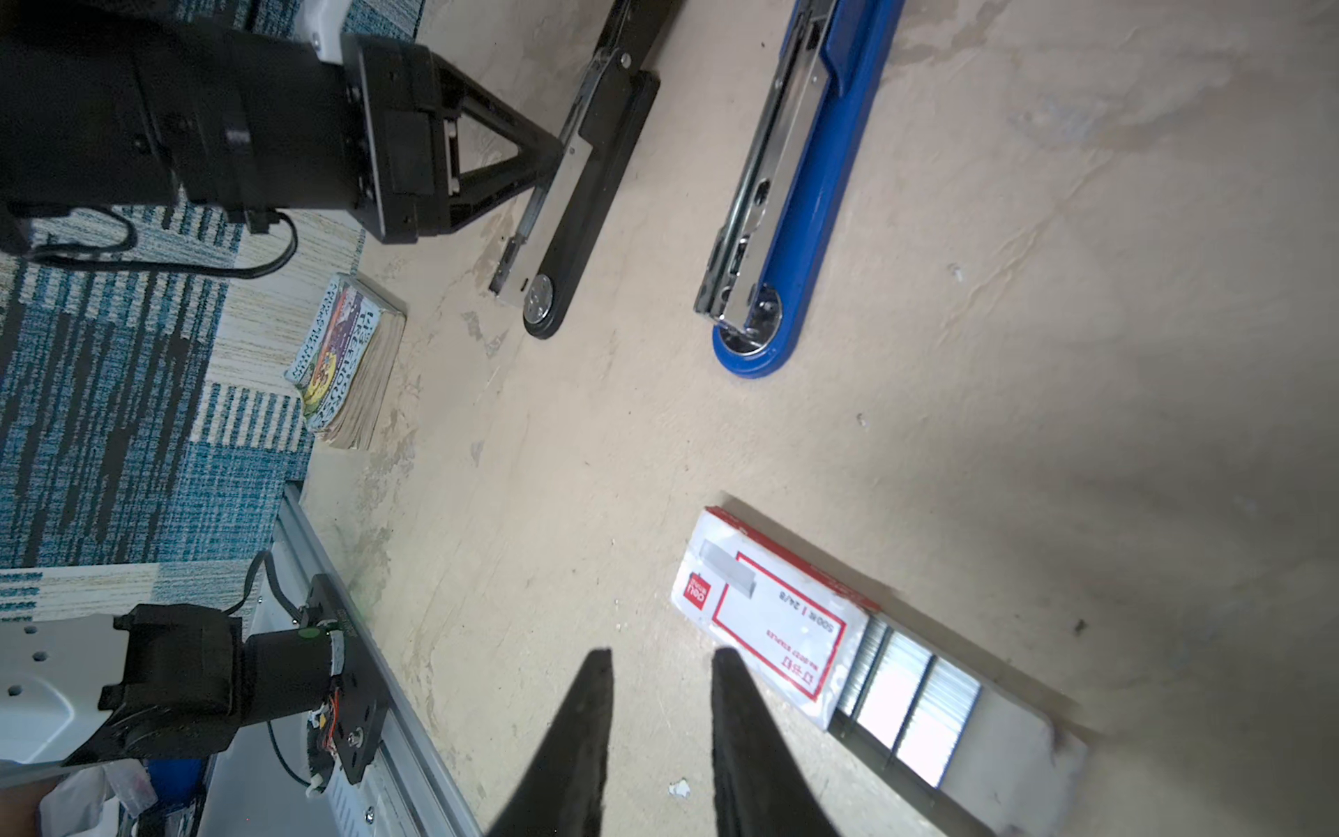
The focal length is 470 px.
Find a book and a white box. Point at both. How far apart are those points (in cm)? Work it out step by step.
Book: pixel (337, 373), depth: about 46.5 cm
White box: pixel (769, 605), depth: about 16.4 cm
Difference across the image: about 37.3 cm
Depth difference = 46.5 - 16.4 = 30.1 cm
Straight-line distance = sqrt(difference across the image^2 + depth difference^2) = sqrt(37.3^2 + 30.1^2) = 47.9 cm
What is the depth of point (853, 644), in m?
0.14
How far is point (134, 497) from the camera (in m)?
0.53
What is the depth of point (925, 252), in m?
0.16
